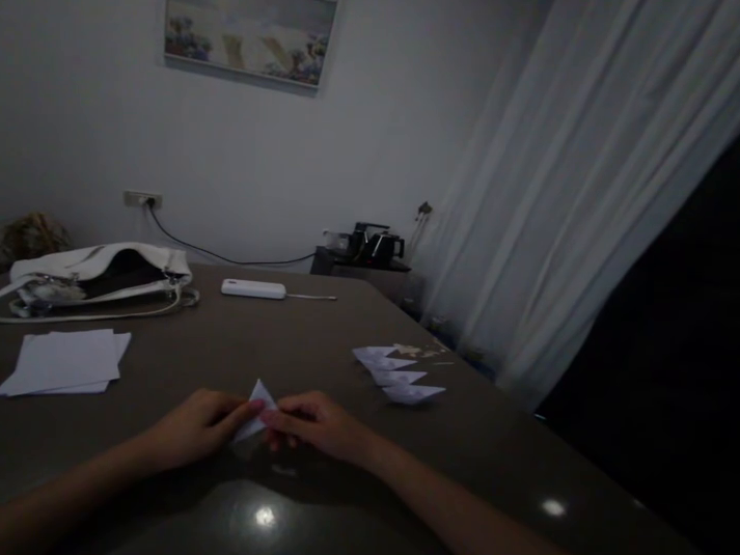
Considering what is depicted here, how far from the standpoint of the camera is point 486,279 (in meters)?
1.46

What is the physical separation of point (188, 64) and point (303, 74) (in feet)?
1.43

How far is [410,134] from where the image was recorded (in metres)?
1.57

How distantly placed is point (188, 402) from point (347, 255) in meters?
1.35

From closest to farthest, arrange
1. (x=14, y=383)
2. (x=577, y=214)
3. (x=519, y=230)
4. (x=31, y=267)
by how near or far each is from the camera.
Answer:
(x=14, y=383)
(x=31, y=267)
(x=577, y=214)
(x=519, y=230)

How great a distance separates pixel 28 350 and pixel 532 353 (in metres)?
1.20

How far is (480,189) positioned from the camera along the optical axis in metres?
1.57

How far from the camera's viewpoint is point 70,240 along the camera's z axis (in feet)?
3.97

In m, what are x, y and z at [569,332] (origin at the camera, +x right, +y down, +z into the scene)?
(0.551, 0.213, 1.097)

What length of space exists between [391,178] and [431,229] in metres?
0.38

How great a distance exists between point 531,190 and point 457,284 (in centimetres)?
54.8

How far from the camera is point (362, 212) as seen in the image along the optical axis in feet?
5.44

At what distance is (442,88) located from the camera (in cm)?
156.0

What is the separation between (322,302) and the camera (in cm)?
79.5

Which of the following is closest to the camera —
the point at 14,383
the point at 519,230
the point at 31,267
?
the point at 14,383

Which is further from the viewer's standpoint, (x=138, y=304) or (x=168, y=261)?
(x=168, y=261)

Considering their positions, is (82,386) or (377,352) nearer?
(82,386)

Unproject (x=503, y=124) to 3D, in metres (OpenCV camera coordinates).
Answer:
(0.506, -0.807, 1.488)

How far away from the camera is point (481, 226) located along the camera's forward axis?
150.7 centimetres

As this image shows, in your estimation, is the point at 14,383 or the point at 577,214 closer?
the point at 14,383

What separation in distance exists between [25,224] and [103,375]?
1235 mm

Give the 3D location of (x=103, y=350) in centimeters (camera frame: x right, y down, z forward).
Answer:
(-35.4, 13.1, 37.4)

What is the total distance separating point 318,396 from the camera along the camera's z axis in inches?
12.52
